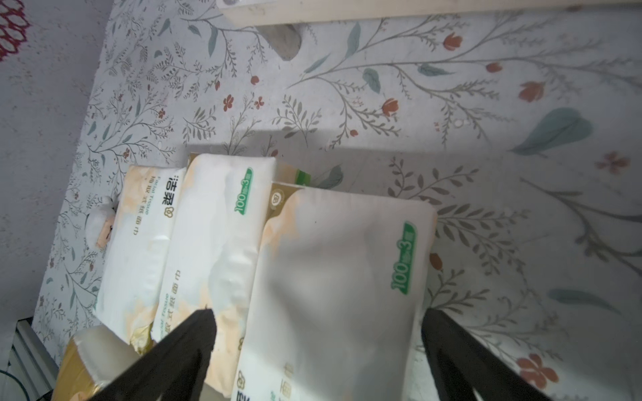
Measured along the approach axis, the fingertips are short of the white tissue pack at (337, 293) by 0.5in.
